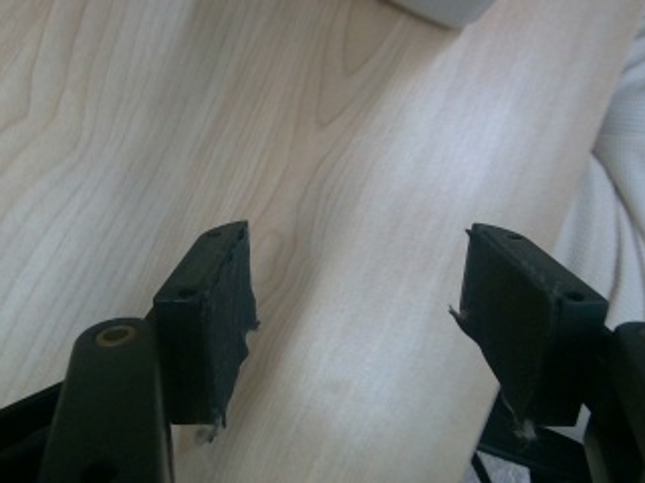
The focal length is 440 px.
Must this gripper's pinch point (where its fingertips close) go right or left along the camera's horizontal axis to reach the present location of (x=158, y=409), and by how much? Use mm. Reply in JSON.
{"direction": "left", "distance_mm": 30}

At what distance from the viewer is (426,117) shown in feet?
0.682

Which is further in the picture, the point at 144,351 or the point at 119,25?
the point at 119,25

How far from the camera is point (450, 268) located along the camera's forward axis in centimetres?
20.3

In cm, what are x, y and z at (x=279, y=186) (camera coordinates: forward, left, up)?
(19.7, 1.9, 2.5)

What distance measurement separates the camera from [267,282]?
19.3cm

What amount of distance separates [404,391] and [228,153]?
0.132m

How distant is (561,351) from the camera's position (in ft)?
0.243

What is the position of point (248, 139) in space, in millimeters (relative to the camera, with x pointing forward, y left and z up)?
(197, 33, 46)

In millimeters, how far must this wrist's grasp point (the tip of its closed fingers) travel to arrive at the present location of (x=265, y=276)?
87

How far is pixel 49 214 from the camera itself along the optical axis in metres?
0.185

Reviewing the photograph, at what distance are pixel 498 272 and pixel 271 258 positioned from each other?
120mm

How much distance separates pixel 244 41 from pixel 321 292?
0.121 m

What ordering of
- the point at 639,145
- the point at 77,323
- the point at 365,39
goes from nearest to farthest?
the point at 77,323
the point at 365,39
the point at 639,145

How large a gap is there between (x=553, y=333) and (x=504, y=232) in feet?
0.100

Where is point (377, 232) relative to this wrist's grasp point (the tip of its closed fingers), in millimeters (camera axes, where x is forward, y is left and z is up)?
(87, -17, 12)

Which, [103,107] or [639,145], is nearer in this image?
[103,107]

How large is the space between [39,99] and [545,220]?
237 mm

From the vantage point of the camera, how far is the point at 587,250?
0.849 feet

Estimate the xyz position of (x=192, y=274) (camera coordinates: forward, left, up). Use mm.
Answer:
(80, 24, -6)

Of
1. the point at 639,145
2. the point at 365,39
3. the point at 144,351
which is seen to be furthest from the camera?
the point at 639,145

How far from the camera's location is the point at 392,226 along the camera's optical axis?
20.1 centimetres

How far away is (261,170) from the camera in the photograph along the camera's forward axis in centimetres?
19.7

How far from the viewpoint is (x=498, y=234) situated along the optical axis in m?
0.096

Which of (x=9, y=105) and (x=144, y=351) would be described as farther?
(x=9, y=105)

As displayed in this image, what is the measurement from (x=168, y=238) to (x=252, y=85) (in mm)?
79

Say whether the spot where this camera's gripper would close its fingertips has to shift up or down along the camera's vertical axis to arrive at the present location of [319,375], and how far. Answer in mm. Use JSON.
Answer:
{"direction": "down", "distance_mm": 51}
